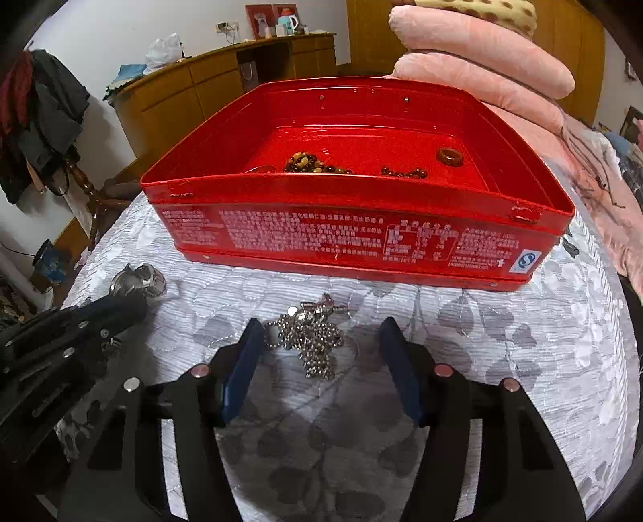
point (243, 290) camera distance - 5.6 in
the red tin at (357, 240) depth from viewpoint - 4.5 in
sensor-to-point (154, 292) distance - 5.1 in
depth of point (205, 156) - 6.6 in
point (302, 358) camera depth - 4.5 in
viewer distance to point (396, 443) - 3.3 in
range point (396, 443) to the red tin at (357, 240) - 3.8 in
